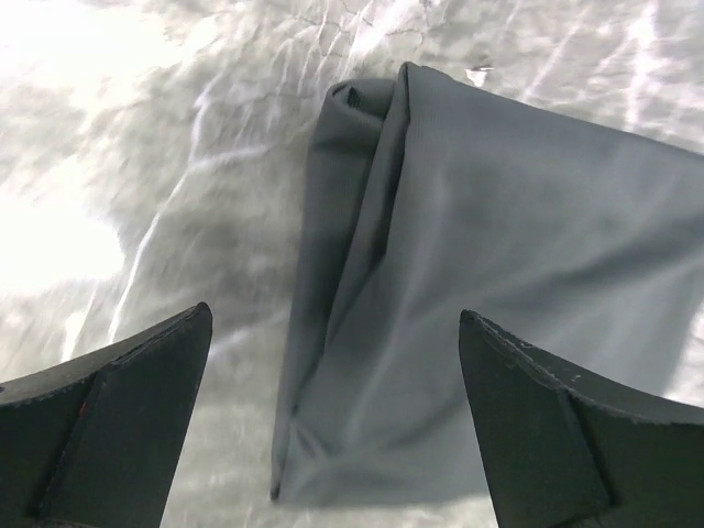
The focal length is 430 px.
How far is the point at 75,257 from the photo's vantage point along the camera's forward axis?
0.155 meters

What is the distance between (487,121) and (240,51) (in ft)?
0.331

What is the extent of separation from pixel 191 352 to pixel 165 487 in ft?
0.123

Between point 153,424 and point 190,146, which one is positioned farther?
point 190,146

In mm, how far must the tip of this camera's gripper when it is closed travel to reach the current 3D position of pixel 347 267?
43

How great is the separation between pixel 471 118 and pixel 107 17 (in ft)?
0.440

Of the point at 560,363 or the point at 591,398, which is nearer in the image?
the point at 591,398

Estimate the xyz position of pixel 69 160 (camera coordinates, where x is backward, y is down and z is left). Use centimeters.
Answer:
(-14.4, -3.6, 9.5)

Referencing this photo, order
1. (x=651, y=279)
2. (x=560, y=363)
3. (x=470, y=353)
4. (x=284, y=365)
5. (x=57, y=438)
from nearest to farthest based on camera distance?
1. (x=57, y=438)
2. (x=560, y=363)
3. (x=470, y=353)
4. (x=284, y=365)
5. (x=651, y=279)

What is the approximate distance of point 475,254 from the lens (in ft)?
0.654

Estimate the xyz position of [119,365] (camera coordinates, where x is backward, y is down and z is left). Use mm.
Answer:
(-92, 21, 50)

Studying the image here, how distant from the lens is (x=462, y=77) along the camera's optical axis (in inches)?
6.93

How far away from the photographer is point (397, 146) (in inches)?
6.81

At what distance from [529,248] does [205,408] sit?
0.168 m

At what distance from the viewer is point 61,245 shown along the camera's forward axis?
0.499ft

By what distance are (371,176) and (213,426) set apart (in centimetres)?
13.3

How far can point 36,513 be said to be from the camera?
72mm

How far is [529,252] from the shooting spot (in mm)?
206

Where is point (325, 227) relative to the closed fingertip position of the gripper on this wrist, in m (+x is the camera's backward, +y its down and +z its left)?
(-0.031, -0.034, 0.005)

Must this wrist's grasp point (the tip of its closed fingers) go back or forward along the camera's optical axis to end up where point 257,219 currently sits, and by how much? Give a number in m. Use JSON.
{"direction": "forward", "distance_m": 0.021}

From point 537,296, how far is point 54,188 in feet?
0.694

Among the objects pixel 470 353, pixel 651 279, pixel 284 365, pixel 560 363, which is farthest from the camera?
pixel 651 279

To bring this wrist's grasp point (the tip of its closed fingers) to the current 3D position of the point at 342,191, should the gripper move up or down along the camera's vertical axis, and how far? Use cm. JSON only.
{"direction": "up", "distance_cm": 4.8}

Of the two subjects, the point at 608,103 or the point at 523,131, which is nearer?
the point at 523,131

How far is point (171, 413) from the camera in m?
0.118

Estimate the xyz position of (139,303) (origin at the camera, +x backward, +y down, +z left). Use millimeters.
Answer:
(-168, 14, 83)

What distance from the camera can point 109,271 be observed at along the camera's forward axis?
160 millimetres
